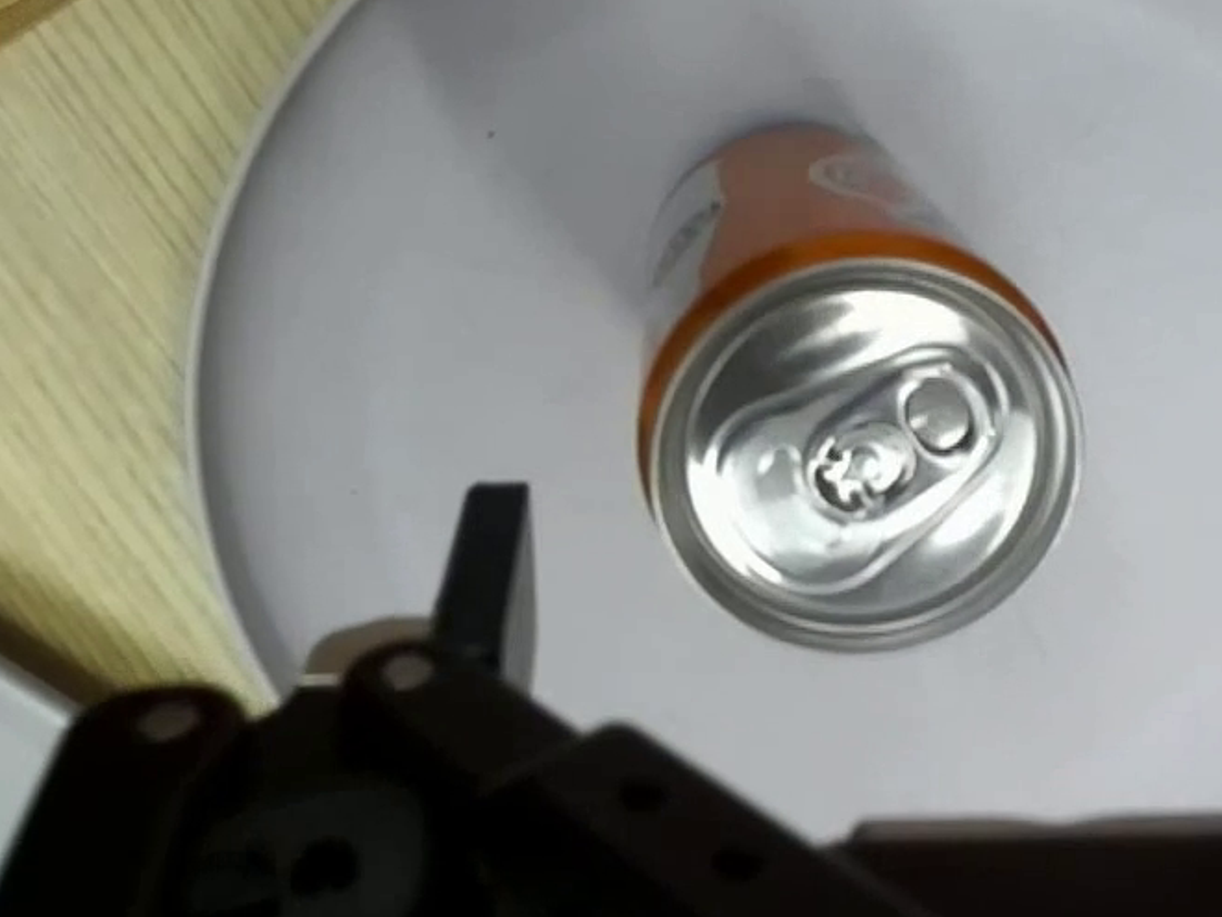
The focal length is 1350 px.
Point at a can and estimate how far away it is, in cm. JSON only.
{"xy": [858, 393], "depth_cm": 16.5}
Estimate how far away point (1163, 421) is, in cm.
27.9
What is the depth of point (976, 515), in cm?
17.0
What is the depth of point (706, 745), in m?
0.307
